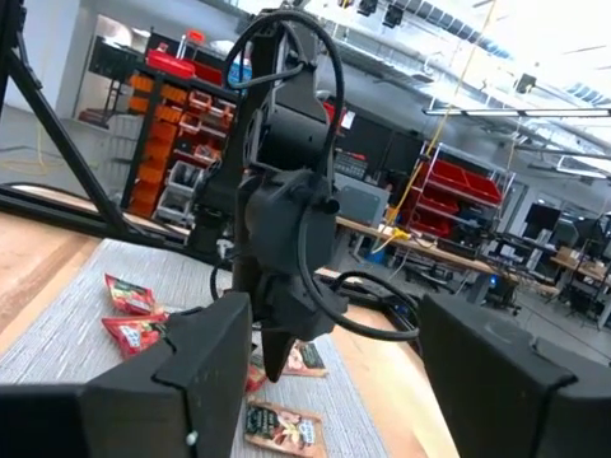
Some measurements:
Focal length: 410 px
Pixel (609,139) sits 5149mm from the camera.
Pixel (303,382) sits 471mm from the camera.
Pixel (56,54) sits 4388mm from the camera.
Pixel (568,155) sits 5275mm from the camera.
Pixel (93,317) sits 439mm from the camera.
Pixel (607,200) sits 5199mm from the camera.
